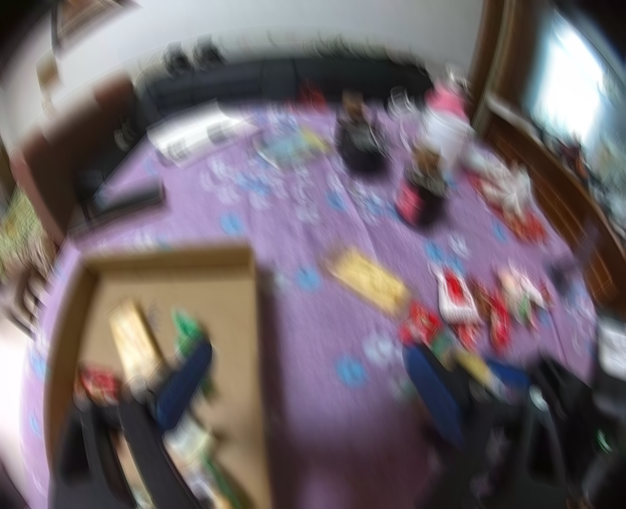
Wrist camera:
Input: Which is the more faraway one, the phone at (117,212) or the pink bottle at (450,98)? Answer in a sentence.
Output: Of the two, the phone at (117,212) and the pink bottle at (450,98), the farther is the pink bottle.
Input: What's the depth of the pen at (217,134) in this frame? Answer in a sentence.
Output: From the lens, the pen at (217,134) is about 398 mm away.
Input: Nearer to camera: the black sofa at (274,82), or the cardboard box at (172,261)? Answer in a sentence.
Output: Of the cardboard box at (172,261) and the black sofa at (274,82), the one nearer the lens is the cardboard box.
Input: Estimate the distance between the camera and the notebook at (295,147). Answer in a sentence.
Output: In camera coordinates, the notebook at (295,147) has a depth of 368 mm.
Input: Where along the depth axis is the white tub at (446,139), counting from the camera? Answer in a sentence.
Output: The white tub at (446,139) appears at a camera distance of 312 mm.
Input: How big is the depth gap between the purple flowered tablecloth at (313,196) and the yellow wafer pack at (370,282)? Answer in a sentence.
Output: Along the optical axis, the purple flowered tablecloth at (313,196) lies beyond the yellow wafer pack at (370,282) by 87 mm.
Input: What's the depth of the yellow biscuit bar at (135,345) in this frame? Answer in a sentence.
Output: Measured from the camera, the yellow biscuit bar at (135,345) is 151 mm away.
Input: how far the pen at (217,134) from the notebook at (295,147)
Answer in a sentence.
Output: The straight-line distance between the pen at (217,134) and the notebook at (295,147) is 166 mm.
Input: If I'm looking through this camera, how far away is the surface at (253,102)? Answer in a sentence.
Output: From the lens, the surface at (253,102) is about 1079 mm away.
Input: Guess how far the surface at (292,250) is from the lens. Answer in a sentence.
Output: The photo places the surface at (292,250) at a depth of 240 mm.
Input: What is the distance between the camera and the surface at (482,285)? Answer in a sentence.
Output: The distance from the camera to the surface at (482,285) is 224 mm.
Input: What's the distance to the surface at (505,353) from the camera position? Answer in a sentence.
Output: The range from the camera to the surface at (505,353) is 178 mm.
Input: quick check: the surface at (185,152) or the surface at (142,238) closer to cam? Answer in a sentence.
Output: Comparing the surface at (185,152) with the surface at (142,238), the nearer to the camera is the surface at (142,238).
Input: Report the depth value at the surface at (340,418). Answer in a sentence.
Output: From the viewpoint of this photo, the surface at (340,418) is 147 mm away.
